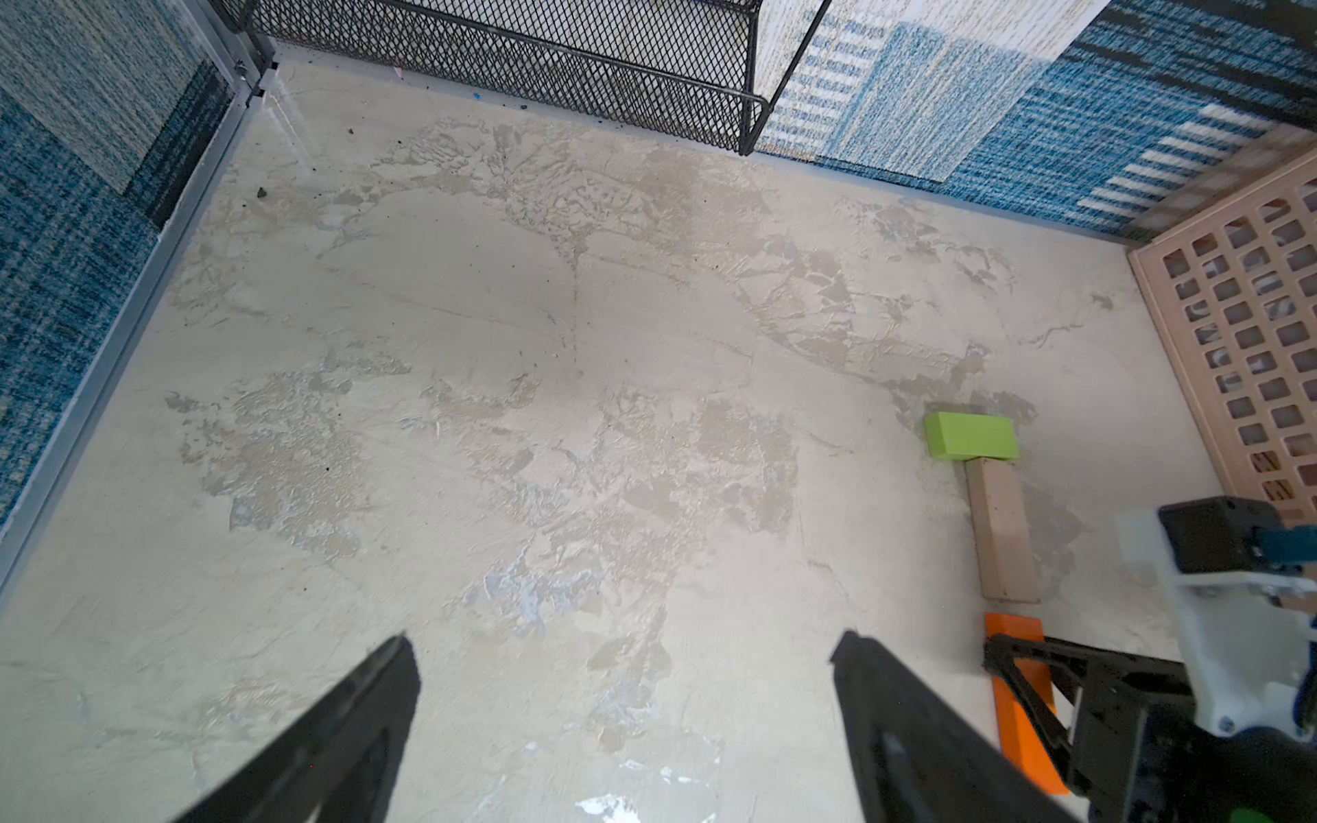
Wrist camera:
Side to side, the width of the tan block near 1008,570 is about thirty-nine millimetres.
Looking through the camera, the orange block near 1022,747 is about two hundred seventy-six millimetres away.
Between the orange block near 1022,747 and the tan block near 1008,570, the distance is ninety-six millimetres.
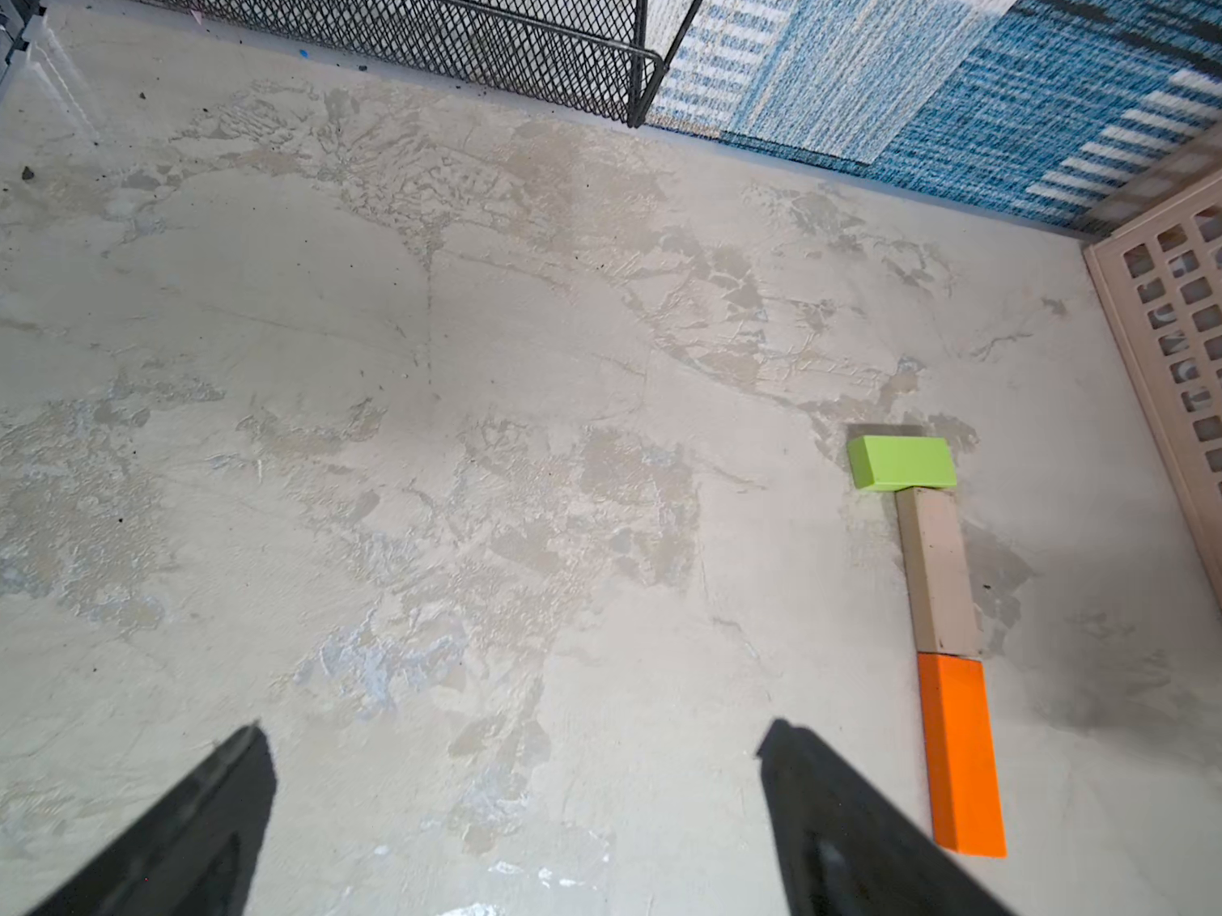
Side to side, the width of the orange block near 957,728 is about thirty-four millimetres.
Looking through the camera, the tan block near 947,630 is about three hundred eight millimetres away.
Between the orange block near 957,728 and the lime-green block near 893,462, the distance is one hundred thirty-nine millimetres.
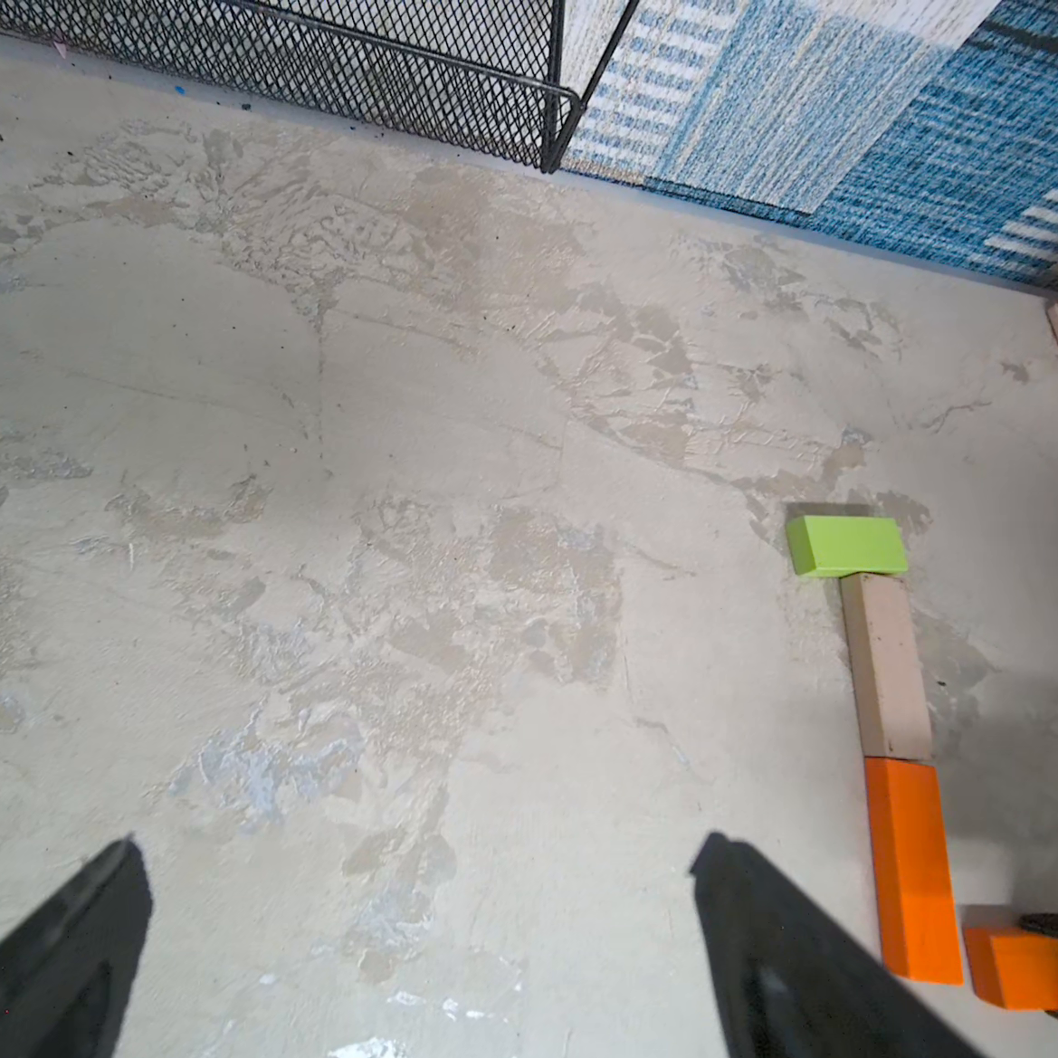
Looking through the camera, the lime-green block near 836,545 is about three hundred thirty-three millimetres away.
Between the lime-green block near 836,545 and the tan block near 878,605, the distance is thirty-seven millimetres.
